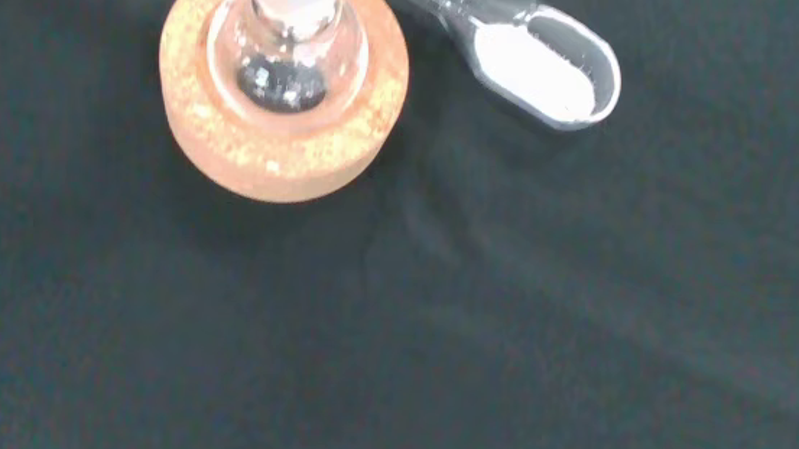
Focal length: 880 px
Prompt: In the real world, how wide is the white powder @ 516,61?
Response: 2.2 cm.

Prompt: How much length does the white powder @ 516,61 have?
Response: 5.1 cm.

